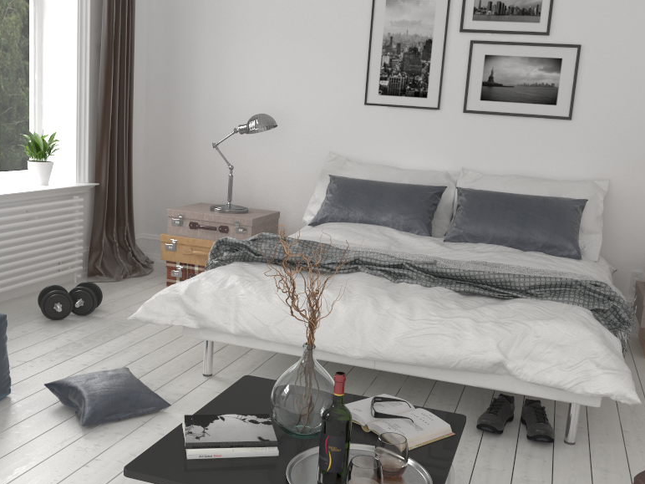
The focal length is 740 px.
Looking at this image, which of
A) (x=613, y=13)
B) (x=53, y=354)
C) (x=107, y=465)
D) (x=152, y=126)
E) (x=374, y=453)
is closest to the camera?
(x=374, y=453)

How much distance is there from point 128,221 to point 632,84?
372 cm

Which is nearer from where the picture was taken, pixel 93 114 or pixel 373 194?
pixel 373 194

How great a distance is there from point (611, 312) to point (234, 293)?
65.4 inches

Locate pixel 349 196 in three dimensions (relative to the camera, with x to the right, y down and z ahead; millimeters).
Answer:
(178, -296, 4867)

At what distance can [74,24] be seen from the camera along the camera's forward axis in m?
5.06

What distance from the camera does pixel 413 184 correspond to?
16.2 ft

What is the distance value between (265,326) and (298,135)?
2595mm

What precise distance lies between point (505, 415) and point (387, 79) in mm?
2864

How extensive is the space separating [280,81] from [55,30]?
159cm

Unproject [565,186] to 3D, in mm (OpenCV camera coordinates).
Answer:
(1572, -357, 4791)

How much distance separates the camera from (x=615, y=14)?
4.78 m

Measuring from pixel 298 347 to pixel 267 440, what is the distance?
114 centimetres

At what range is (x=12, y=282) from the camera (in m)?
4.68

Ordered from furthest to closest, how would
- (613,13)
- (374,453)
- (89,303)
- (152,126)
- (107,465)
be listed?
(152,126), (613,13), (89,303), (107,465), (374,453)

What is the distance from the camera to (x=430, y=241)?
4518mm

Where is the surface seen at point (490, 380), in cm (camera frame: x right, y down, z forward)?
(70, 57, 305)

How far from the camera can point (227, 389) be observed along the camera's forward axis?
101 inches

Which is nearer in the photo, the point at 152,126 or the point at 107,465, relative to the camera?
the point at 107,465

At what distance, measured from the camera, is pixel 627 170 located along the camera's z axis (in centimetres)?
489

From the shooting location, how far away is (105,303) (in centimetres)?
470

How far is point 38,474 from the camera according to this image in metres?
2.53
